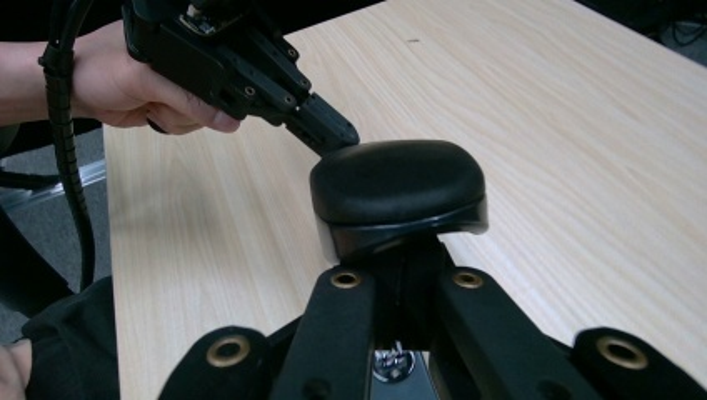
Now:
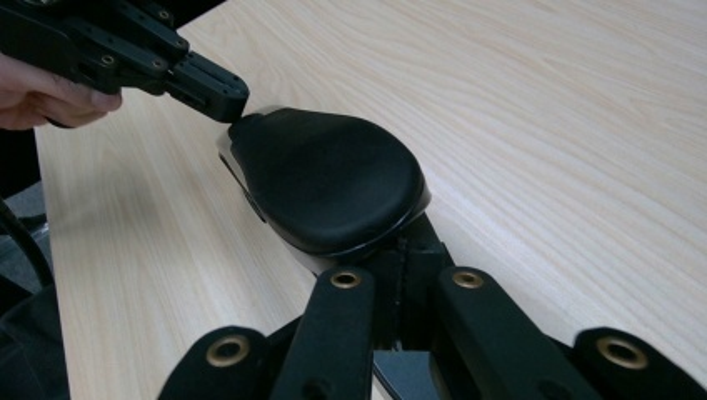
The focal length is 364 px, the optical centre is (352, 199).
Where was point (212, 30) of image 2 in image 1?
hidden
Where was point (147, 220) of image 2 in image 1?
[211, 234]
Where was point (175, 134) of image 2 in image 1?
[245, 152]
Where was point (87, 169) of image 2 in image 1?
[153, 168]
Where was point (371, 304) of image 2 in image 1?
on the gripper
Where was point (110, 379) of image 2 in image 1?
out of view
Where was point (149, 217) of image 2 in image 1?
[213, 231]
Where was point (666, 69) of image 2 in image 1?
out of view
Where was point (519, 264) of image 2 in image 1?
hidden
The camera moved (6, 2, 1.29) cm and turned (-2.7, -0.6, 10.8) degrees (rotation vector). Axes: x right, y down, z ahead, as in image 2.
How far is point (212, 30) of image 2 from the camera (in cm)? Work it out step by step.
In image 1: hidden, so can't triangulate
Depth by eye ≈ 45.6 cm
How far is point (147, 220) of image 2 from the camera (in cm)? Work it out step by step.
In image 1: (211, 234)
Lens distortion: small
With the camera's turn undone = (211, 234) rotated by (2.7, 0.6, -10.8) degrees = (223, 242)
Disparity in x = 223 − 147 = 76 px
Pixels from centre = 223 − 352 = -129 px
Depth = (focal length × move right − pixels from centre × move ahead) ÷ disparity = (364 × 6 − (-129) × 1.29) ÷ 76 = (2184 − (-166.41)) ÷ 76 = 2350.41 ÷ 76 = 30.9 cm
